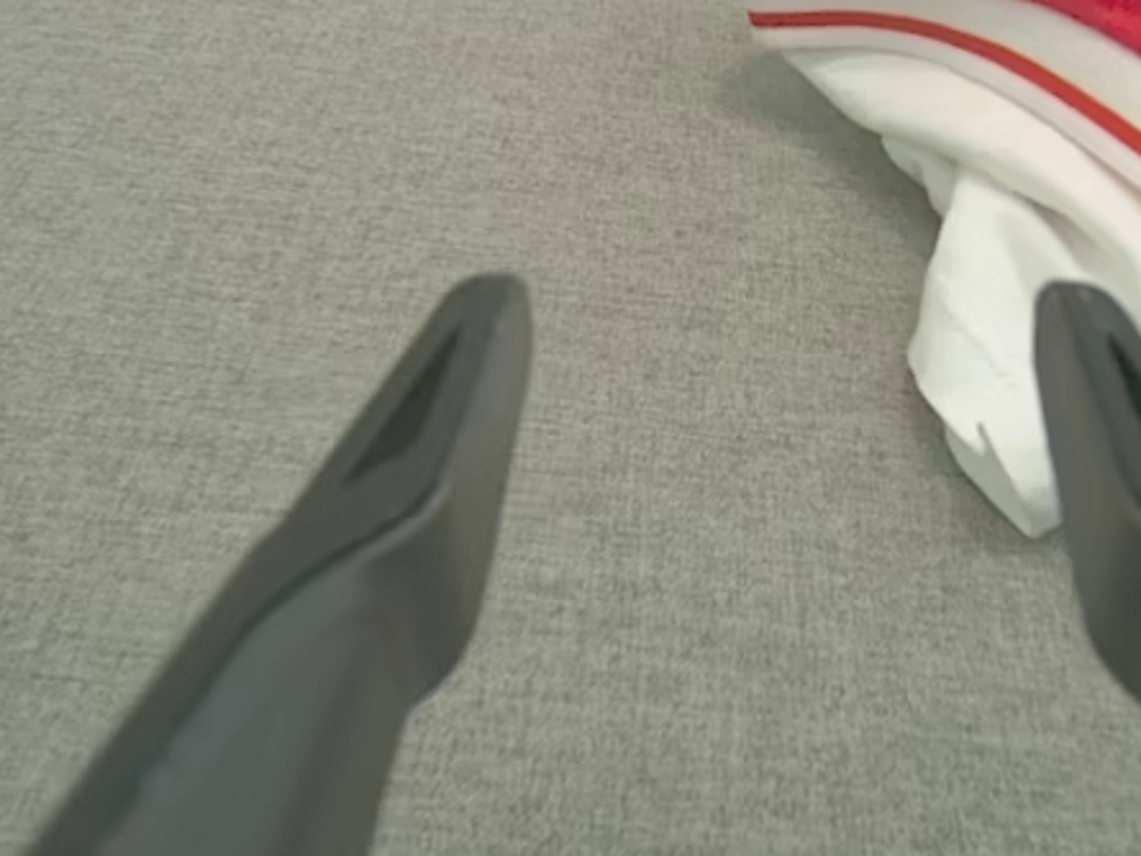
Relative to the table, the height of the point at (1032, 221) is 30 millimetres.
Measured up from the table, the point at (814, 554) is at 0 millimetres.
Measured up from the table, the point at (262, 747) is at 100 millimetres.
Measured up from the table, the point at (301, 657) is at 100 millimetres.
